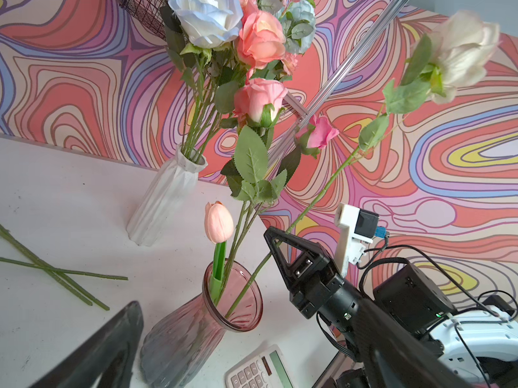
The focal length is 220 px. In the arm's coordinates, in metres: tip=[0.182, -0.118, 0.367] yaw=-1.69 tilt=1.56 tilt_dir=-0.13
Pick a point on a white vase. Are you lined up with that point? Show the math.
White vase: at (164, 198)
Going straight down, the gripper lands: below the image
Gap right in the image ~ -0.052 m
Gap up in the image ~ 0.331 m
Image right, in the arm's axes = (cos(yaw), sin(yaw)) = (cos(-1.69), sin(-1.69)) = (-0.119, -0.993)
Image up, in the arm's axes = (-sin(yaw), cos(yaw)) = (0.993, -0.119)
Move = gap right * image right + gap up * image up = -0.052 * (-0.119, -0.993) + 0.331 * (0.993, -0.119) = (0.335, 0.012) m
Target = tip + move = (0.182, -0.118) + (0.335, 0.012) = (0.517, -0.106) m
Distance to move = sqrt(0.335**2 + 0.012**2) = 0.335 m
Lined up (within 0.02 m)? 0.335 >= 0.02, so no
